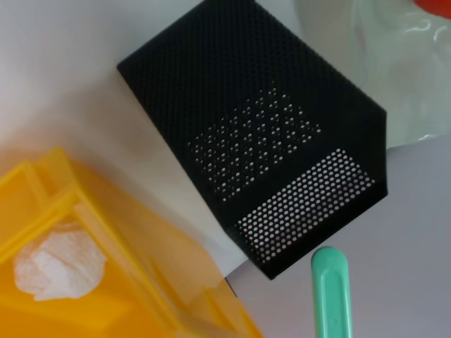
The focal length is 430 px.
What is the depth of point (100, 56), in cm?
20.4
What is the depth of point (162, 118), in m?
0.185
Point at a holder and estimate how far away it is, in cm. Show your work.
Location: (268, 141)
Edge pixels: (188, 176), (334, 69)
Size in pixels = √((334 − 188)² + (176 − 69)²) = 181 px
Actual size ≈ 7.1 cm
Distance from the camera = focal length × actual size ÷ size in pixels = 430 × 7.1 ÷ 181 = 16.9 cm
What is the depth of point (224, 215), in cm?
15.1
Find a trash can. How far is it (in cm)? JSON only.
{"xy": [91, 318], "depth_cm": 35.5}
